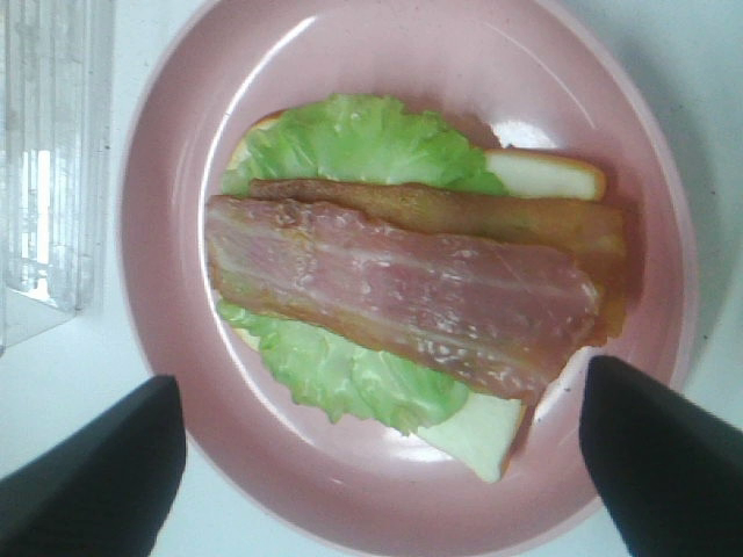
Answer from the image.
<question>If the arm adds an item to the right end of the row formed by the lettuce leaf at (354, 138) and the bacon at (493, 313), which one does it go next to, the lettuce leaf or the bacon?</question>
<answer>The bacon</answer>
<question>Turn the picture upside down. Is the bacon now to the left or right of the lettuce leaf?</question>
<answer>Left</answer>
